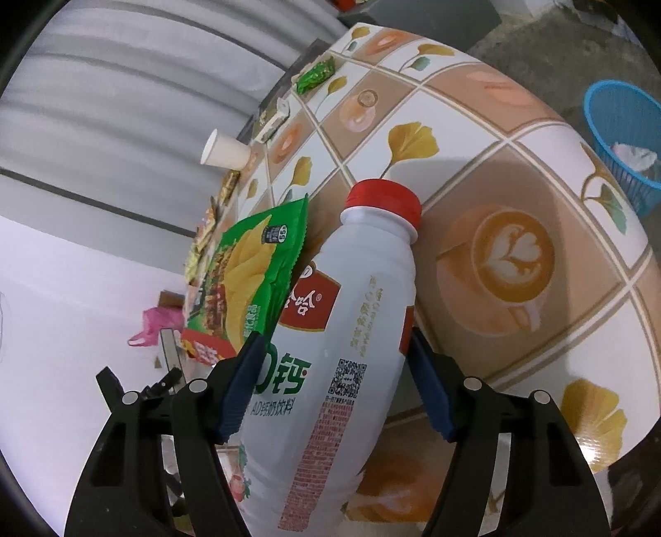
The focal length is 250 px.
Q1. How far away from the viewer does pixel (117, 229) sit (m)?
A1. 0.90m

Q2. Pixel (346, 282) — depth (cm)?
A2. 9cm

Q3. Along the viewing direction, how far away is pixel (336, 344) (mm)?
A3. 85mm

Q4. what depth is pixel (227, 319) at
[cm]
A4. 18cm

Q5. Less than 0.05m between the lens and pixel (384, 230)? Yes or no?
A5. no

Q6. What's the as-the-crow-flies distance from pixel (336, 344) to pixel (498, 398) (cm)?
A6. 6cm

